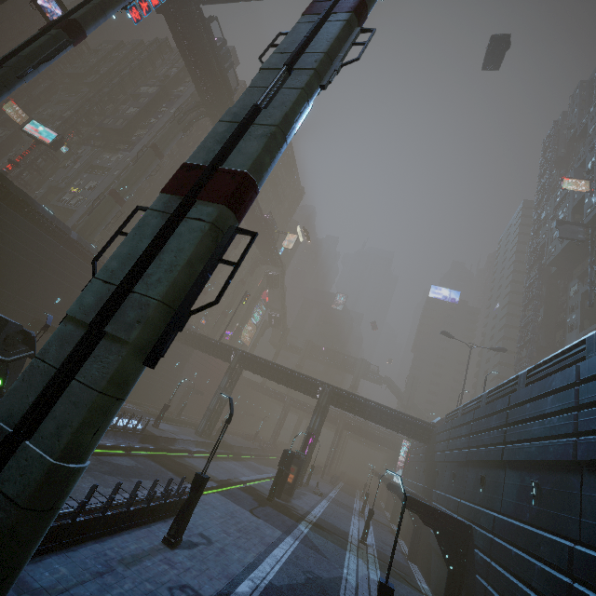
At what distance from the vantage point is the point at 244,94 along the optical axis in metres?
8.91

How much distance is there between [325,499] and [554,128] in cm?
8551

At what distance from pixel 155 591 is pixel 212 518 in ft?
24.7

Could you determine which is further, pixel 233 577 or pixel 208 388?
pixel 208 388

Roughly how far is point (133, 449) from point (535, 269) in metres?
66.2

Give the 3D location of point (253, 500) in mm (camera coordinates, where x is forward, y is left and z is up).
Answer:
(21984, 3263, -14943)

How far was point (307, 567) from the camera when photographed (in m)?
14.9

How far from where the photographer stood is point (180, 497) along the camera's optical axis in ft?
45.7

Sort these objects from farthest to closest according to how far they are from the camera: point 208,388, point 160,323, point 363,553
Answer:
point 208,388 → point 363,553 → point 160,323

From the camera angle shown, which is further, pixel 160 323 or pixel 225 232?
pixel 225 232

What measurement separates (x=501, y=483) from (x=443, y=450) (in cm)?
1306

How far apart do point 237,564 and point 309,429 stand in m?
25.1

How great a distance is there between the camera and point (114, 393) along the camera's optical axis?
5207mm

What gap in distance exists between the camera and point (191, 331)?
45.4 metres

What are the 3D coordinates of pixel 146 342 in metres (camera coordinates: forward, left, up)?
(5.53, 2.81, -0.82)

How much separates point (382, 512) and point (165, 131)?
65.9 meters

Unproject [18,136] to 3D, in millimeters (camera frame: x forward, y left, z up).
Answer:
(53500, 50240, 29007)

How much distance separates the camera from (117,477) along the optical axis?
717 inches

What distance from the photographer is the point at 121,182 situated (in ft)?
125

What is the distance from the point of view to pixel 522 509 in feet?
41.0

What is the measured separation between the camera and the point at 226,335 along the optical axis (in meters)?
77.0

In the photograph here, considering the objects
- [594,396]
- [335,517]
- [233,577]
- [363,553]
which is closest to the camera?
[594,396]
